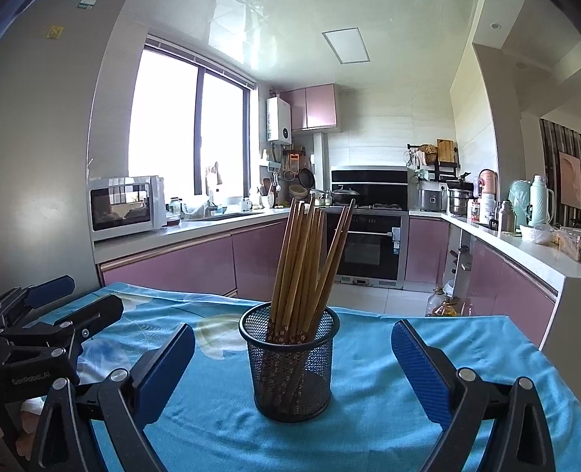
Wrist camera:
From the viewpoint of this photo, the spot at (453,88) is 1.76 metres away.
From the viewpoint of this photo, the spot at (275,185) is 2.45 metres away.
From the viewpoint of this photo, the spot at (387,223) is 2.06 metres away.
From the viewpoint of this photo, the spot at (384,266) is 2.15 metres away.
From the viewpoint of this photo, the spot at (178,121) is 1.53 metres away.
